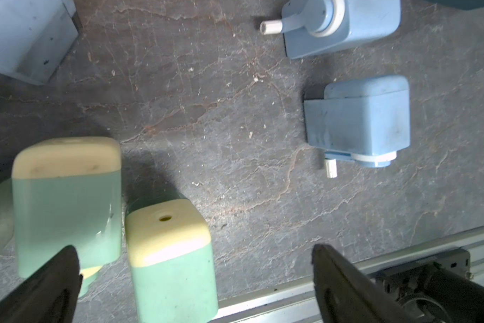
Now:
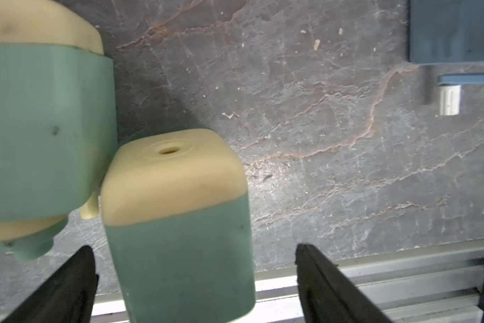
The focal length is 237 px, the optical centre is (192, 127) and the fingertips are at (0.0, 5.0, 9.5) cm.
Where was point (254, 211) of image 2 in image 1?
[215, 252]
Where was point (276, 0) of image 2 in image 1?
[224, 109]
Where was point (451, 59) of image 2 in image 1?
[325, 146]
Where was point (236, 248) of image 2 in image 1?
[206, 275]
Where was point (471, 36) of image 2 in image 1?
[331, 136]
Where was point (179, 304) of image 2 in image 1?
[174, 313]
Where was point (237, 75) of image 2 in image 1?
[201, 157]
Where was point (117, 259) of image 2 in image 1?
[138, 287]
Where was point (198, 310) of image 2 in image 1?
[185, 317]
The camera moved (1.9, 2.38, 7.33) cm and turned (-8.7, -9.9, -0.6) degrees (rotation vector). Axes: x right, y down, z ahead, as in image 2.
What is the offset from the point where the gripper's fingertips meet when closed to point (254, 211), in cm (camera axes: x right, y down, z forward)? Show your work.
Same point in image 1: (215, 252)
Lens distortion: small
With the camera's turn undone = (215, 252) rotated by (8.7, 9.9, 0.6) degrees = (253, 212)
Shift in x = 253 - 254 = -1 px, too small to triangulate
Depth ≈ 17.3 cm
Right of the camera ≈ 4.5 cm
Down from the camera ≈ 5.7 cm
From the fingertips = (right, down, depth) - fingertips = (4.5, 5.7, 17.3) - (0.0, 5.0, 9.5) = (4.5, 0.7, 7.8) cm
Between the fingers? no
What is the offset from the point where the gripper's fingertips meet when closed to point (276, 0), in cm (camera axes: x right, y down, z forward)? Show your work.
Same point in image 1: (224, 109)
Lens distortion: small, but non-square pixels can throw off triangulation
Depth ≈ 15.0 cm
Right of the camera ≈ 5.3 cm
Down from the camera ≈ -7.5 cm
From the fingertips = (right, down, depth) - fingertips = (5.3, -7.5, 15.0) - (0.0, 5.0, 9.5) = (5.3, -12.5, 5.5) cm
Between the fingers? no
